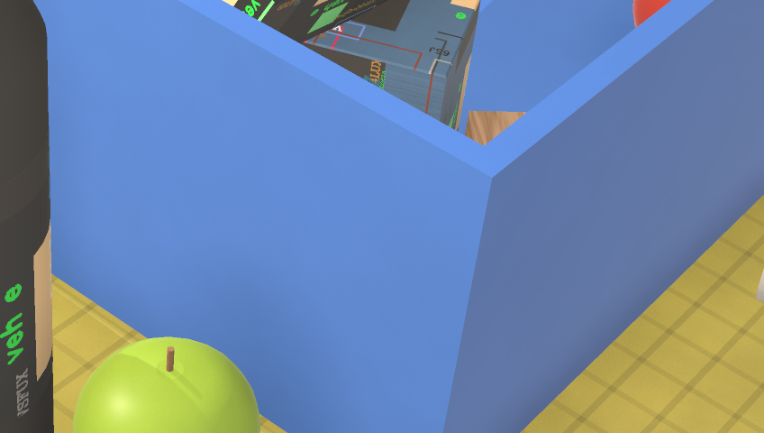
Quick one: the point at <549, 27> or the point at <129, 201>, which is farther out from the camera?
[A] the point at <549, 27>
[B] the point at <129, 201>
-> [A] the point at <549, 27>
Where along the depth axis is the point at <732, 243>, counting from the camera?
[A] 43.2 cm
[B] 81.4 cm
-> [B] 81.4 cm
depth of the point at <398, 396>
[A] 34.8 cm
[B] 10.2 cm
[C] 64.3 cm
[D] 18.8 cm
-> [C] 64.3 cm
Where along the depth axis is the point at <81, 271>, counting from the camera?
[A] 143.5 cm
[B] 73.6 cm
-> [B] 73.6 cm
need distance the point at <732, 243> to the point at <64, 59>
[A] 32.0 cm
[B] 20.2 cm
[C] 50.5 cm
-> [A] 32.0 cm
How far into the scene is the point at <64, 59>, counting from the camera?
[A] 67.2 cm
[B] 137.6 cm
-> [A] 67.2 cm
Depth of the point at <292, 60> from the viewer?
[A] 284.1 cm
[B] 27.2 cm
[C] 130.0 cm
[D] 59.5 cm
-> [D] 59.5 cm
